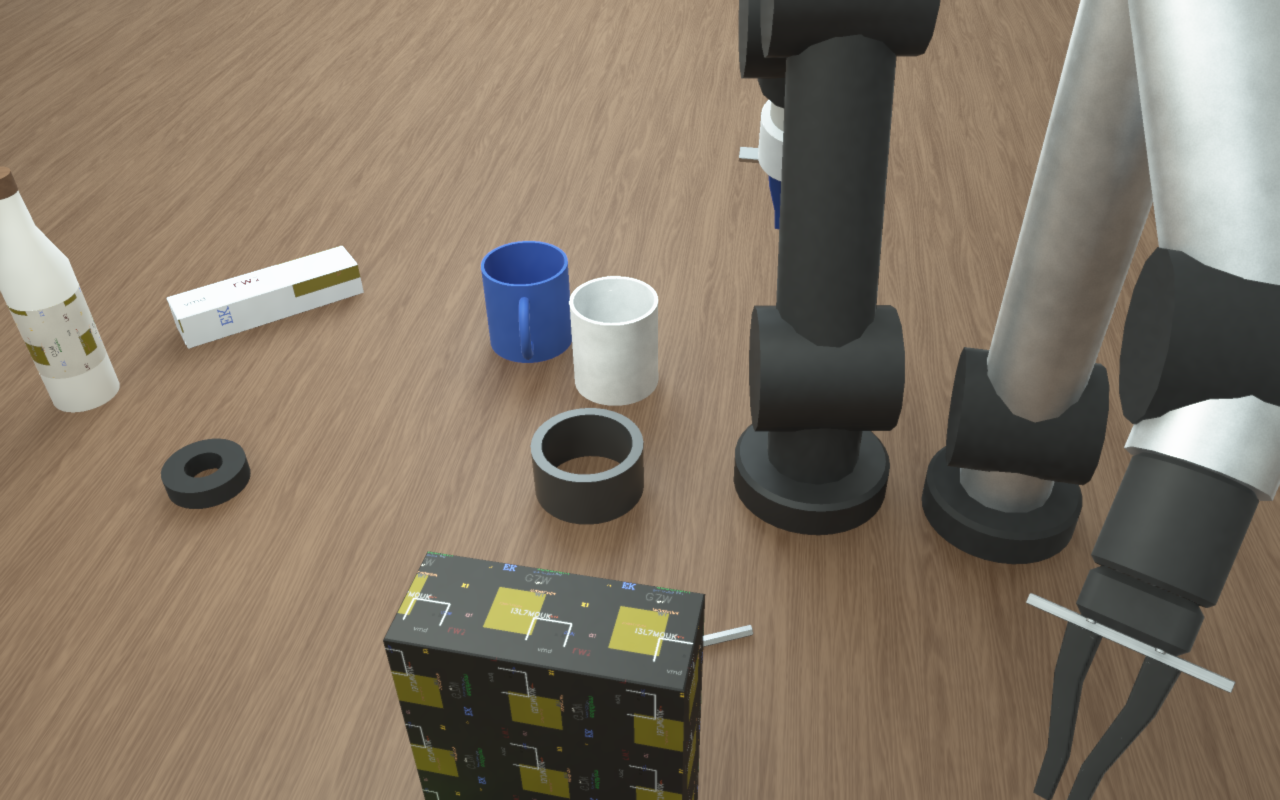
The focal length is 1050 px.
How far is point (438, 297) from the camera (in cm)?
113.5
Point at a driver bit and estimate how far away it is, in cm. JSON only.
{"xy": [728, 635], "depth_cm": 76.4}
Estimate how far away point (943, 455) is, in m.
0.87
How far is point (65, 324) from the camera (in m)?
0.94
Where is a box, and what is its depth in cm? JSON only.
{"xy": [265, 296], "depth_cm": 108.2}
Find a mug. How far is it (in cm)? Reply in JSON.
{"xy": [615, 348], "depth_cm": 94.4}
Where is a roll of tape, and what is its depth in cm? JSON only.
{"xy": [586, 441], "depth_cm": 91.9}
